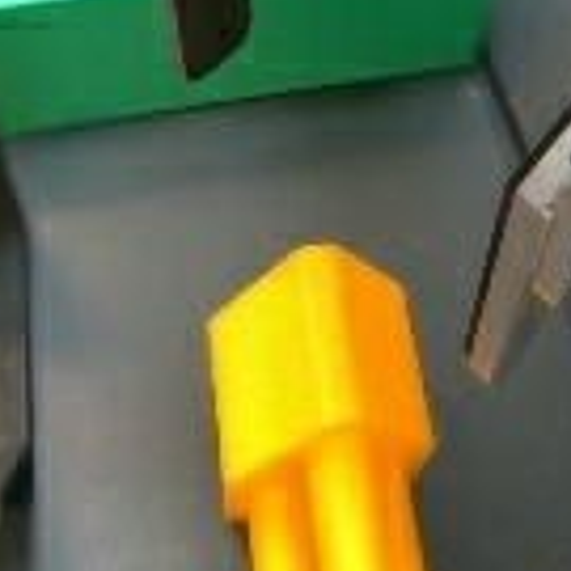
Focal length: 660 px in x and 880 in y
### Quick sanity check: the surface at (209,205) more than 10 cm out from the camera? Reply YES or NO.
YES

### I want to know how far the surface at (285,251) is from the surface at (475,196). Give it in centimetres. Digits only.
8.4

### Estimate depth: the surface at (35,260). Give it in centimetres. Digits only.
25.7

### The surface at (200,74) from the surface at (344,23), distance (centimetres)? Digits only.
12.9

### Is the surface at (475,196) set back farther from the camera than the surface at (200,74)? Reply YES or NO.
YES

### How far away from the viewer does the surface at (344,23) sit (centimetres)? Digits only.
28.0

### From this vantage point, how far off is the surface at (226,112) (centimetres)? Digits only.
29.4

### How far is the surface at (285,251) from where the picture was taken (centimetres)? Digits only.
26.2

